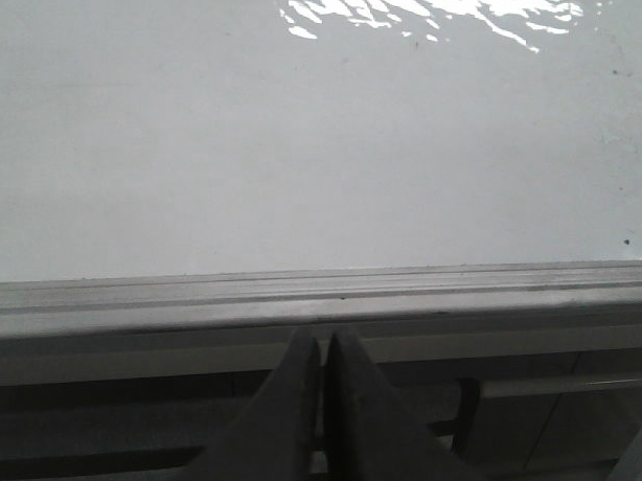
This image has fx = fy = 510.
Q: Is pixel (210, 169) less than 3 inches away from where the picture was taken?
A: nope
Q: Checking: how far is pixel (311, 281) from my camera right now? Tell me briefly.
A: 7.8 inches, roughly.
Q: I'm trying to tell which is farther from the camera, pixel (391, 444) or pixel (151, 73). Answer in a sentence.
A: That's pixel (151, 73).
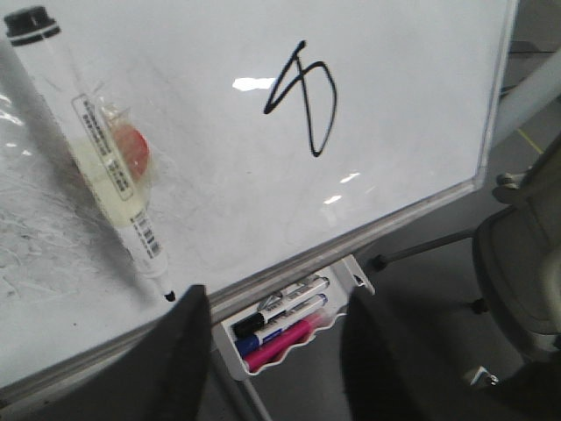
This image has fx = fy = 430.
Q: Is pixel (143, 272) less than 5 inches away from where the picture was taken?
A: nope
Q: Checking: how far is pixel (203, 210) from my camera right now? Tell me briefly.
A: 9.4 inches, roughly.
Q: I'm trying to tell which is farther from the camera, pixel (363, 82) or pixel (373, 363). Answer in a sentence.
A: That's pixel (363, 82).
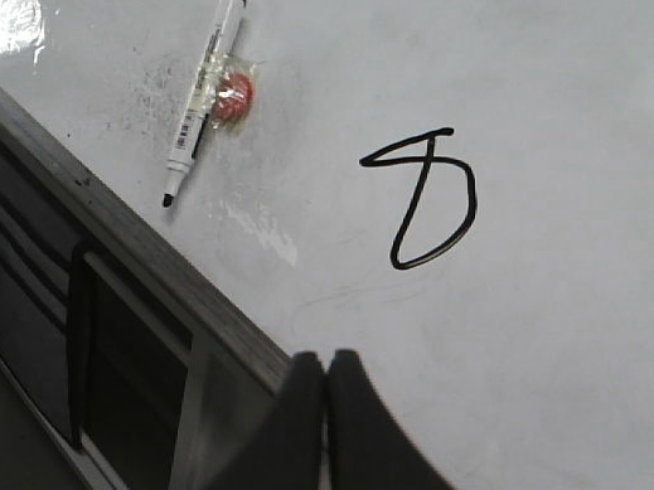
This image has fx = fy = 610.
Q: Is pixel (650, 57) less than 8.1 inches away from where the picture was taken?
A: nope
Q: Checking: how far is pixel (309, 82) from my camera right now? Tell me briefly.
A: 14.1 inches, roughly.
